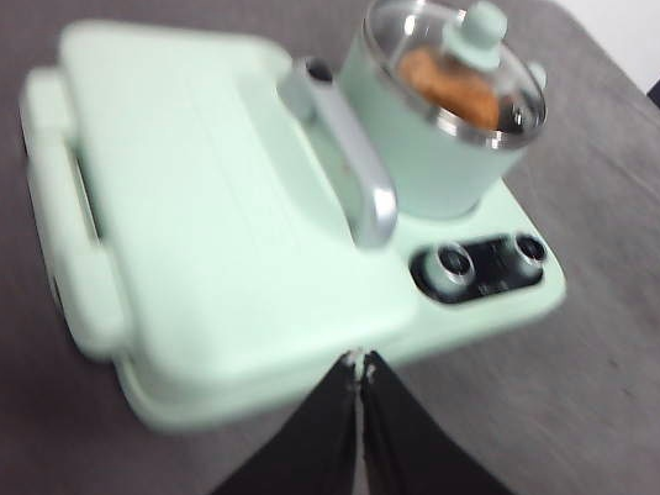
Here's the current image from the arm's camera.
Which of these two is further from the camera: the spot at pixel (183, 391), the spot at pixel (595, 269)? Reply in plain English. The spot at pixel (595, 269).
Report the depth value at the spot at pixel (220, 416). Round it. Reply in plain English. Its depth is about 32 cm.
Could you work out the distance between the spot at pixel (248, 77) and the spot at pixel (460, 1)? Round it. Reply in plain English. About 58 cm apart.
